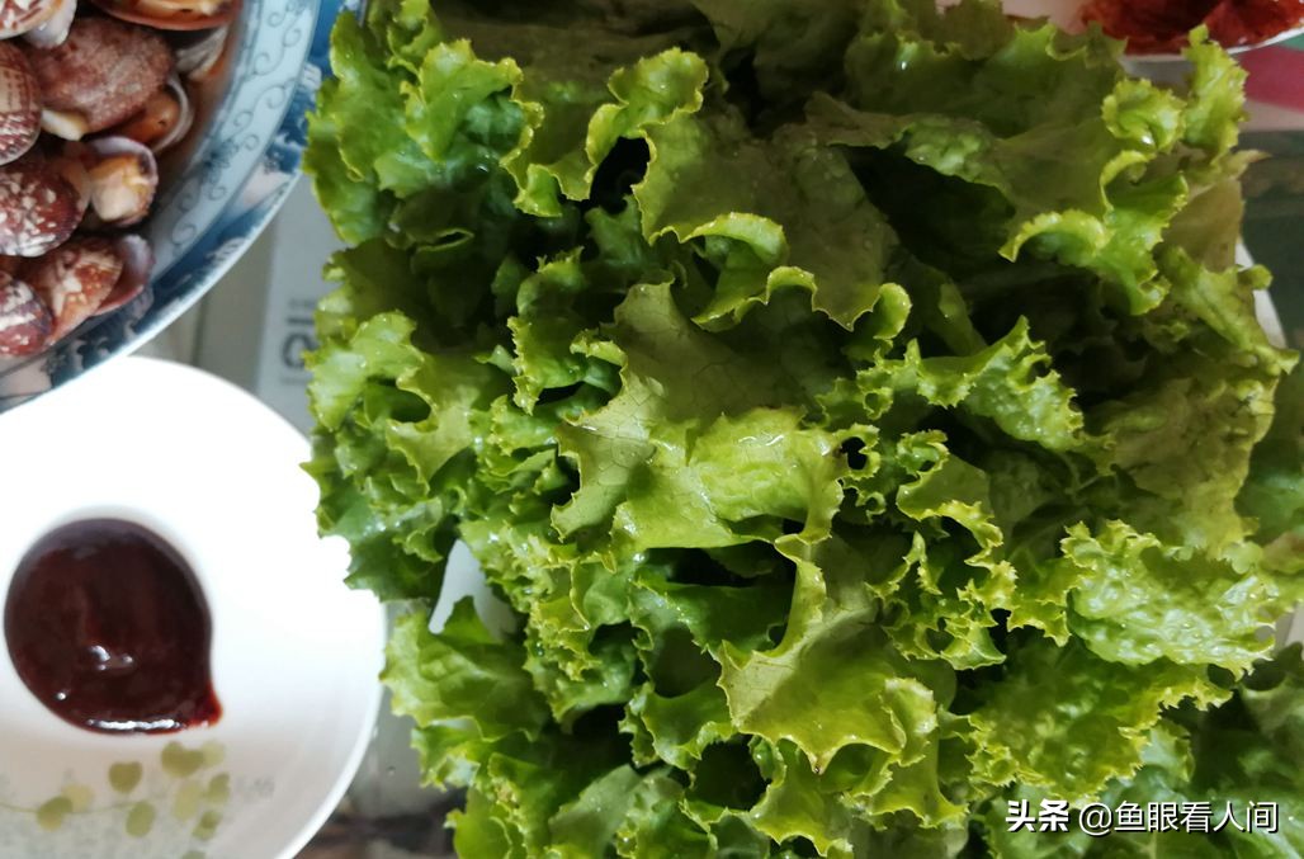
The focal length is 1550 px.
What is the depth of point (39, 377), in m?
0.368
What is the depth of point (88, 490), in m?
0.408
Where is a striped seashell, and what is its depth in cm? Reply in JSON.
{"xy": [75, 281], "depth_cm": 36.0}
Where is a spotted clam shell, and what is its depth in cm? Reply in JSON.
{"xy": [102, 70], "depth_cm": 36.4}
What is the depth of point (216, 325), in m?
0.422
